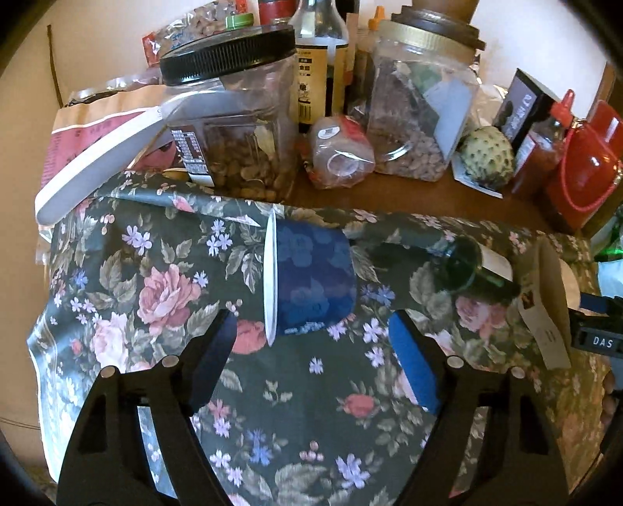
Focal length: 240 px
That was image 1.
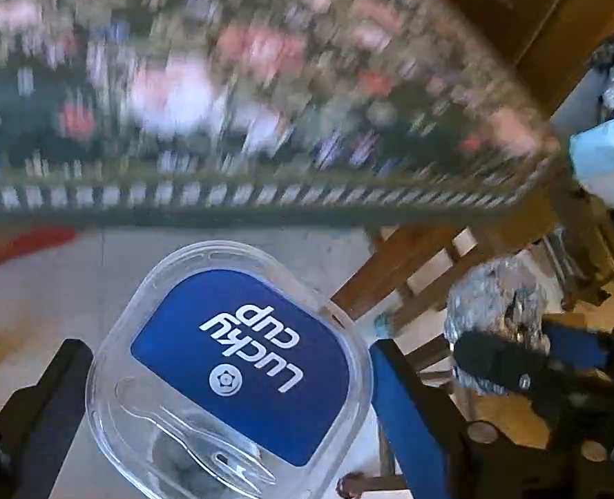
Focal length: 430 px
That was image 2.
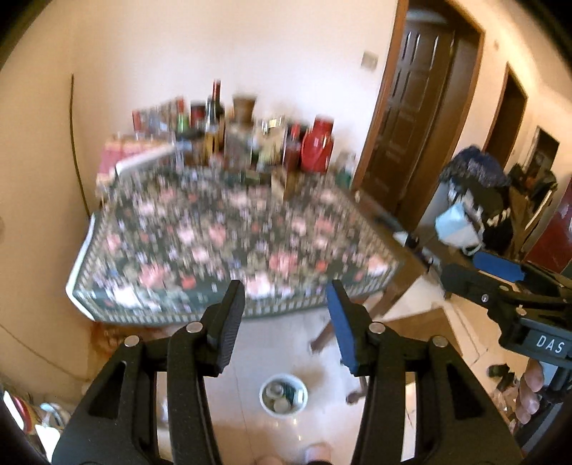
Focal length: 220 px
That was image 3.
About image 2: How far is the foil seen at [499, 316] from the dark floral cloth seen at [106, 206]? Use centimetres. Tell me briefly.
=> It's about 23.7 centimetres.
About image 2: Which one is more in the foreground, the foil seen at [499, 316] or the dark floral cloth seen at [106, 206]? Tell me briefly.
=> Pretty sure it's the foil.
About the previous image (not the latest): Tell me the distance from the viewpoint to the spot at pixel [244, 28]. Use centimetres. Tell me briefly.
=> Depth: 25.2 centimetres.
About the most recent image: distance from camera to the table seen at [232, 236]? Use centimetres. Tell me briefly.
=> It's 46.4 centimetres away.
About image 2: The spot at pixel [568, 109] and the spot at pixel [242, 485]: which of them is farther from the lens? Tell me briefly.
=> The spot at pixel [568, 109], I'd say.
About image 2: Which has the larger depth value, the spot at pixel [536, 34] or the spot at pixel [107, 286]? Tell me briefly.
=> The spot at pixel [536, 34] is farther.
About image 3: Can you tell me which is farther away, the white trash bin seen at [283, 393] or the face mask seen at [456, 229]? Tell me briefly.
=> I think the face mask.
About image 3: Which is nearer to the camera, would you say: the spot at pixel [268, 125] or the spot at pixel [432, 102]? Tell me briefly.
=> Closer: the spot at pixel [268, 125]
